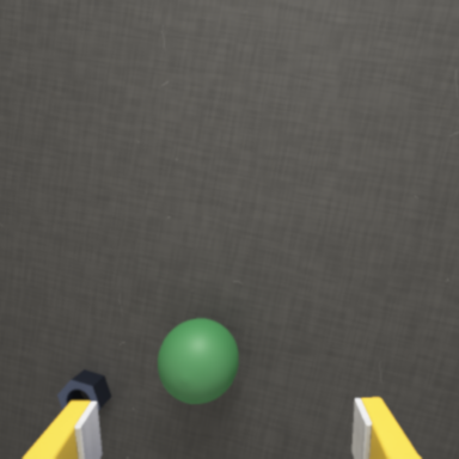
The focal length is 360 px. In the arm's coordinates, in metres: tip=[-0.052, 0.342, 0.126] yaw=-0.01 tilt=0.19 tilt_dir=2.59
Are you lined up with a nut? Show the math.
Nut: at (90, 385)
Spot straight below the gripper: (273, 297)
Error right in the picture: about -0.169 m
Error up in the picture: about -0.085 m
Picture right, in the arm's axes = (cos(yaw), sin(yaw)) = (cos(-0.01), sin(-0.01)) = (1.000, -0.010)
Picture up, in the arm's axes = (-sin(yaw), cos(yaw)) = (0.010, 1.000)
Move = error right * picture right + error up * picture up = -0.169 * (1.000, -0.010) + (-0.085) * (0.010, 1.000) = (-0.170, -0.083) m
New position = tip + move = (-0.052, 0.342) + (-0.170, -0.083) = (-0.222, 0.259) m
Length of the move = sqrt((-0.170)^2 + (-0.083)^2) = 0.189 m
Lined up (within 0.02 m)? 0.189 >= 0.02, so no
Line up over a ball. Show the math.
Ball: at (197, 361)
Spot straight below the gripper: (273, 297)
Error right in the picture: about -0.051 m
Error up in the picture: about -0.033 m
Picture right, in the arm's axes = (cos(yaw), sin(yaw)) = (cos(-0.01), sin(-0.01)) = (1.000, -0.010)
Picture up, in the arm's axes = (-sin(yaw), cos(yaw)) = (0.010, 1.000)
Move = error right * picture right + error up * picture up = -0.051 * (1.000, -0.010) + (-0.033) * (0.010, 1.000) = (-0.051, -0.032) m
New position = tip + move = (-0.052, 0.342) + (-0.051, -0.032) = (-0.103, 0.310) m
Length of the move = sqrt((-0.051)^2 + (-0.032)^2) = 0.060 m
Already lined up (within 0.02 m)? 0.060 >= 0.02, so no
